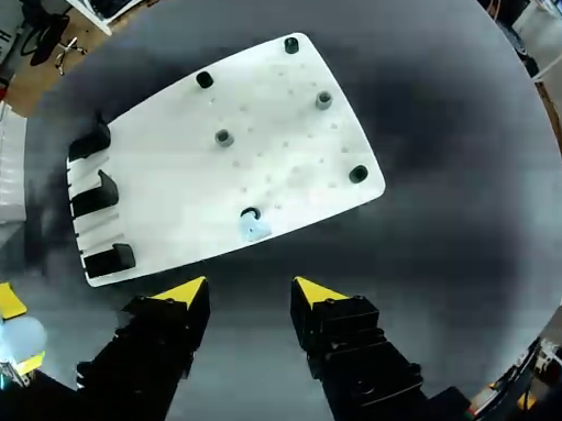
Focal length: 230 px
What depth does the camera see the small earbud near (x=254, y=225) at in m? 0.163 m.
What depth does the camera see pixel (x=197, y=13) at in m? 0.184 m.
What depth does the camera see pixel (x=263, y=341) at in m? 0.168 m.
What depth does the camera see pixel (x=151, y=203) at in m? 0.174 m.
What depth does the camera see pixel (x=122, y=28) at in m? 0.197 m.
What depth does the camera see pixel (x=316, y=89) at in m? 0.167 m.
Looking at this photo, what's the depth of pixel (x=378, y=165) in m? 0.166 m.
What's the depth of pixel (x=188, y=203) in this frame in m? 0.171 m.
